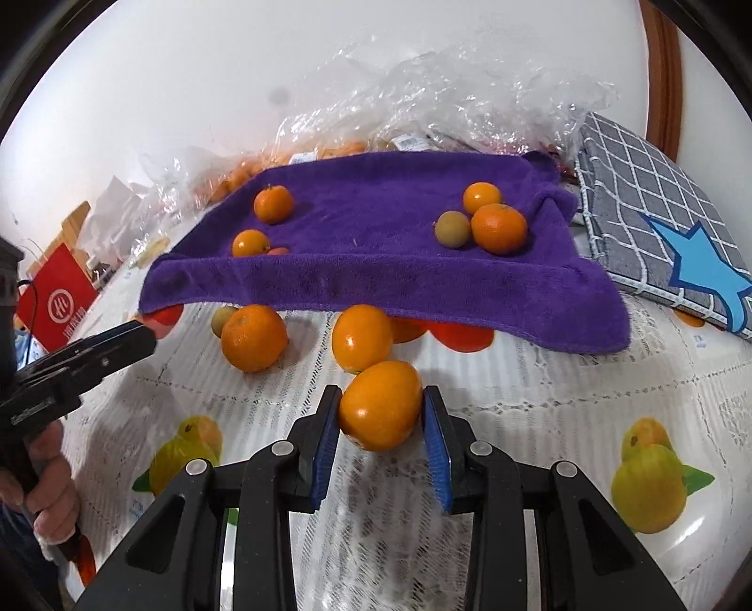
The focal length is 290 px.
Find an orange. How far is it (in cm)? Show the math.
Position in the image: (379, 406)
Edge pixels: (339, 406), (420, 406)
Span in pixels = 420 − 339 = 81 px
Physical span ≈ 3.0 cm
Distance = focal length × physical span ÷ span in pixels = 290 × 3.0 ÷ 81 = 10.7 cm
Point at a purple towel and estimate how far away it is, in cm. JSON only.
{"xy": [358, 238], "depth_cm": 22.8}
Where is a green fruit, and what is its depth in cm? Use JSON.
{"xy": [452, 225], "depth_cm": 19.0}
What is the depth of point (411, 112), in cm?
32.0
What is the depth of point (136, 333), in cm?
12.4
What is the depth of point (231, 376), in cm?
16.0
